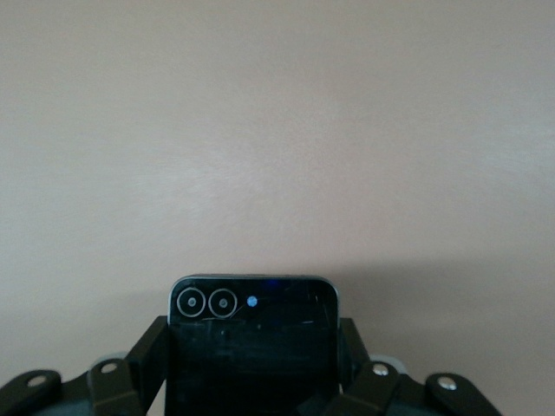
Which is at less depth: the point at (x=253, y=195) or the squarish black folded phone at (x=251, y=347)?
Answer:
The squarish black folded phone at (x=251, y=347)
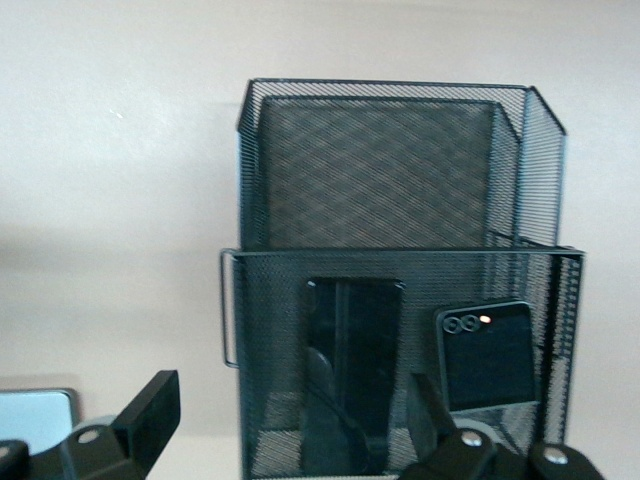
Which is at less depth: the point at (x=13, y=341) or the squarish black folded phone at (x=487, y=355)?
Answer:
The squarish black folded phone at (x=487, y=355)
